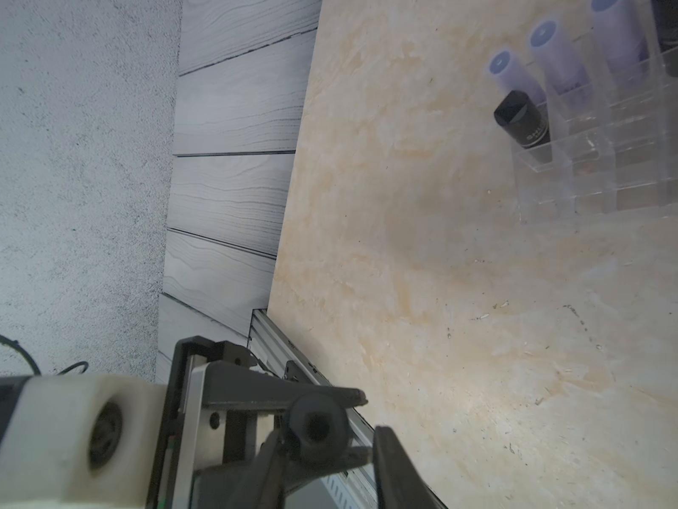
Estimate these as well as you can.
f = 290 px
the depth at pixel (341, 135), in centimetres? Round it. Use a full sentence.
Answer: The estimated depth of pixel (341, 135) from the camera is 48 cm.
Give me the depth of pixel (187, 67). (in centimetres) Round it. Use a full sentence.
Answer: Along the camera's viewing axis, pixel (187, 67) is 53 cm out.
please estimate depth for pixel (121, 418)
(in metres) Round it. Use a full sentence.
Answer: Pixel (121, 418) appears at a camera distance of 0.09 m.
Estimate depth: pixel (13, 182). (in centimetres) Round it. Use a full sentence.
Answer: The camera is separated from pixel (13, 182) by 43 cm.
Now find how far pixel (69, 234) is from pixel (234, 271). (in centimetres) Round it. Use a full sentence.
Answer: The direct distance between pixel (234, 271) and pixel (69, 234) works out to 29 cm.
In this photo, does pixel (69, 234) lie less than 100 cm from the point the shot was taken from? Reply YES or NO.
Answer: YES
